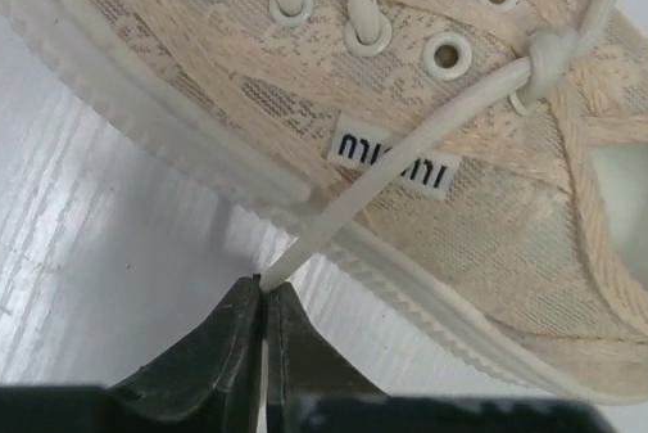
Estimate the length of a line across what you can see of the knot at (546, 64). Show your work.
True size ≈ 1.4 cm
Endpoints: (534, 103), (558, 30)
Apparent size = √((558 − 534)² + (103 − 30)²) = 77 px
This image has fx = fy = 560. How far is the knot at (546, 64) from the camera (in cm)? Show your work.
Depth = focal length × true size ÷ apparent size = 560 × 1.4 ÷ 77 = 10.2 cm
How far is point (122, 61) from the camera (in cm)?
10.7
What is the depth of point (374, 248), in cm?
11.5
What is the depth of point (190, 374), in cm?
8.4
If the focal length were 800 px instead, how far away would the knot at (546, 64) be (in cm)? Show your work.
Depth = focal length × true size ÷ apparent size = 800 × 1.4 ÷ 77 = 14.5 cm
